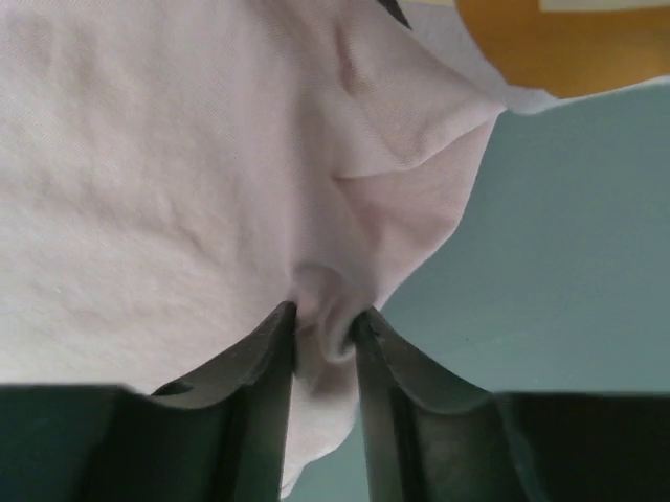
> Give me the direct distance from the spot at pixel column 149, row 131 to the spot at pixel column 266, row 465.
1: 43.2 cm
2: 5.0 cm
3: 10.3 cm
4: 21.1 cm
3
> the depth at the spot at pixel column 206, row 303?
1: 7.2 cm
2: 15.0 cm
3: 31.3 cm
2
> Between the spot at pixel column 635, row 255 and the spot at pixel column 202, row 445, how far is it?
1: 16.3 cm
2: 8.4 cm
1
